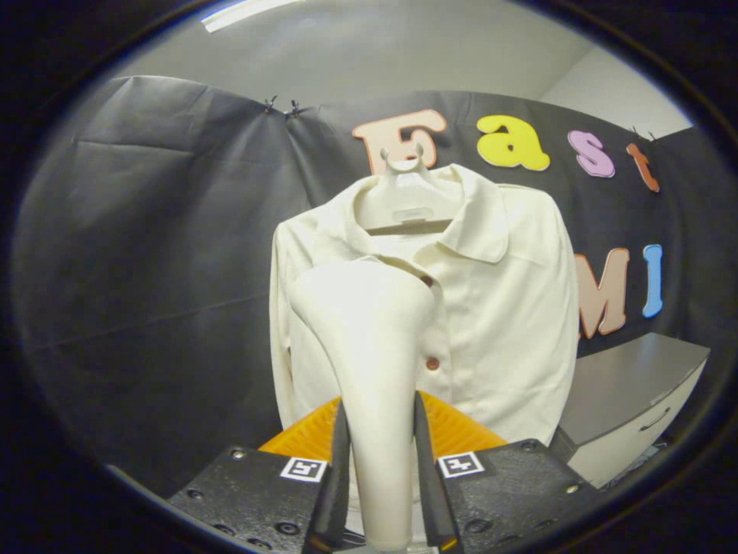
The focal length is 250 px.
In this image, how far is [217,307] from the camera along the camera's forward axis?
0.417 meters

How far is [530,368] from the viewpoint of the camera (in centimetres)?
22.3

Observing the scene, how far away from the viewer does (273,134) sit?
0.617 meters

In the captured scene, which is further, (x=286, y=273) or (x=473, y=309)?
(x=286, y=273)

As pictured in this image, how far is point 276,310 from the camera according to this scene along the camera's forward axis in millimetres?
331

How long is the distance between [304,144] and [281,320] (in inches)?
26.90

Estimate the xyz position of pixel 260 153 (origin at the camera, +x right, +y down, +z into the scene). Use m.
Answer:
(-0.302, -0.391, 0.571)

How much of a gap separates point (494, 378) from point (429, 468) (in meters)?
0.217

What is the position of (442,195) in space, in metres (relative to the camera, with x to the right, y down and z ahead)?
(0.088, -0.114, 0.283)

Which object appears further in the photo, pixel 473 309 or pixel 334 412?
pixel 473 309

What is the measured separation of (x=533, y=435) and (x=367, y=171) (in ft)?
2.451

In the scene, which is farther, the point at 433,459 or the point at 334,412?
the point at 334,412

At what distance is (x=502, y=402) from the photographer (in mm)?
224

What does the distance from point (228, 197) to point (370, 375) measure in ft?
1.820

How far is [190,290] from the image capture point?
0.385m

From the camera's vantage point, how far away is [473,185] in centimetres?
26.2

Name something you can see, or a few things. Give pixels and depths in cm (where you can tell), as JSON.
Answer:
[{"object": "shirt", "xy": [494, 308], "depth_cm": 24.2}, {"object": "steamer", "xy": [367, 338]}, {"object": "cabinet", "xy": [625, 400]}, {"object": "hanger", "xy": [406, 201]}]

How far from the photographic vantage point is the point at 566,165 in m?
0.523
